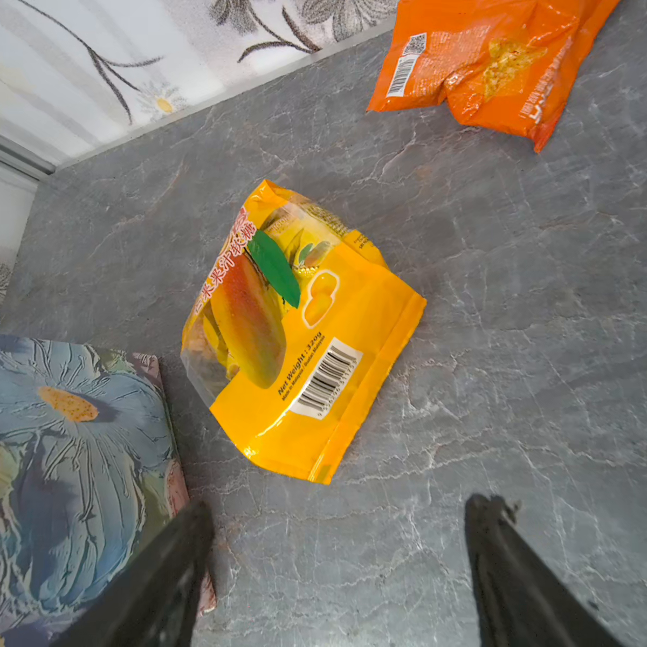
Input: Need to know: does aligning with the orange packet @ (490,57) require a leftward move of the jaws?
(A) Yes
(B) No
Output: B
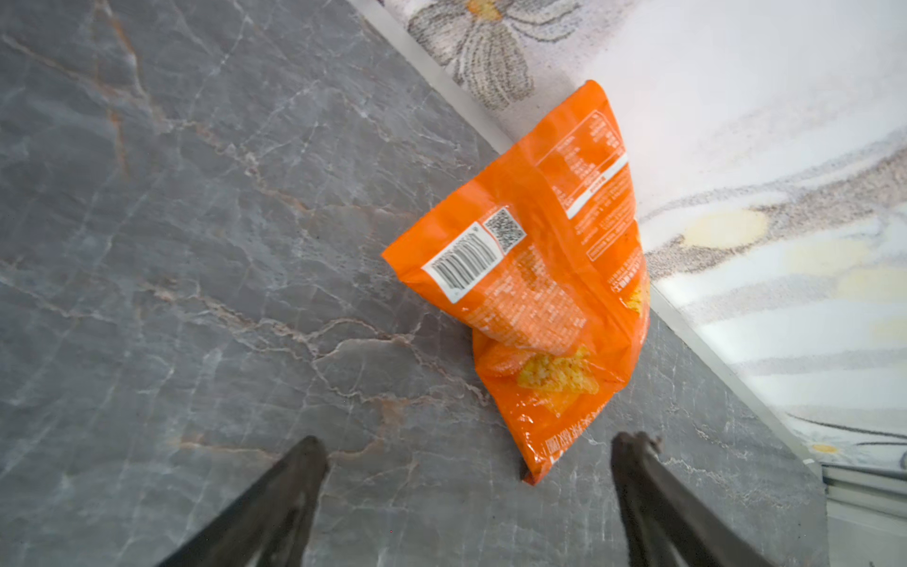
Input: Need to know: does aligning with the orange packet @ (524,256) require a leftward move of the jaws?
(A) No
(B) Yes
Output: A
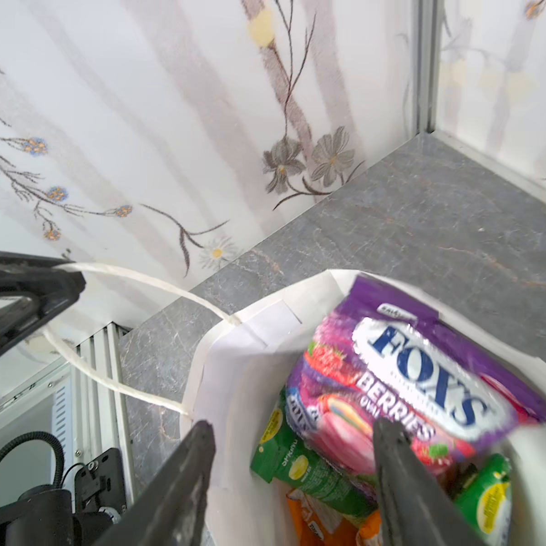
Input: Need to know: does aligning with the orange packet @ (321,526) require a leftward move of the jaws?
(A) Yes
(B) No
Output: B
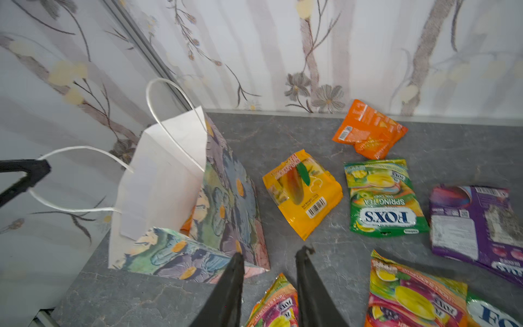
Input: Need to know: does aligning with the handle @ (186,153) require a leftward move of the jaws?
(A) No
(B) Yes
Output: B
